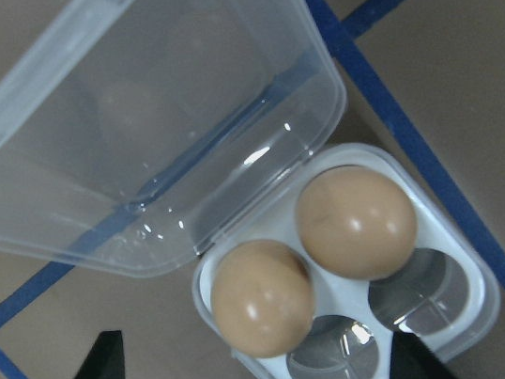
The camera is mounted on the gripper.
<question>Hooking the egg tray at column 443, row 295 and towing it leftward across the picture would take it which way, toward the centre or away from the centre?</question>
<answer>Toward the centre</answer>
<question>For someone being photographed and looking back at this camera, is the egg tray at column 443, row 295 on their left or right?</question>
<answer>Left</answer>
